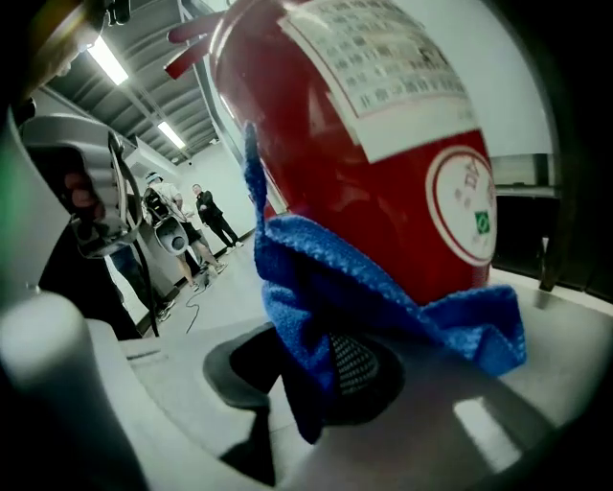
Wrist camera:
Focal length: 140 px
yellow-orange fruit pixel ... Can't see any yellow-orange fruit
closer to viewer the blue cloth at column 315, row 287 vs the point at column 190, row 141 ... The blue cloth at column 315, row 287
